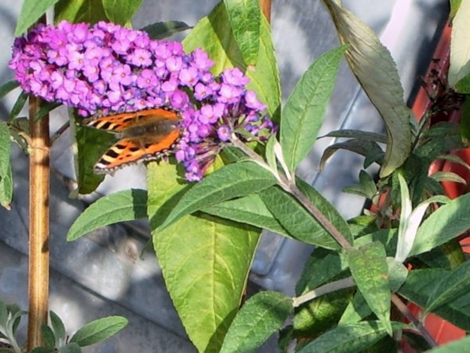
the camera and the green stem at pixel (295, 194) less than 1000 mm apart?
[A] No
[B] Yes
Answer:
[B] Yes
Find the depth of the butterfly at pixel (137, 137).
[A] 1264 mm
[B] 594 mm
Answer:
[B] 594 mm
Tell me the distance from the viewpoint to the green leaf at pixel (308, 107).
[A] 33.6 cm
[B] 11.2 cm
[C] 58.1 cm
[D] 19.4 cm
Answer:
[C] 58.1 cm
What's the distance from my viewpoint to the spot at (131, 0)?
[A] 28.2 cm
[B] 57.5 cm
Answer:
[B] 57.5 cm
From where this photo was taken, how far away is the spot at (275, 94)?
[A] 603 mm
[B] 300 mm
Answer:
[A] 603 mm
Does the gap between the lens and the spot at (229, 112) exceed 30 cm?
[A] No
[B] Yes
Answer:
[B] Yes
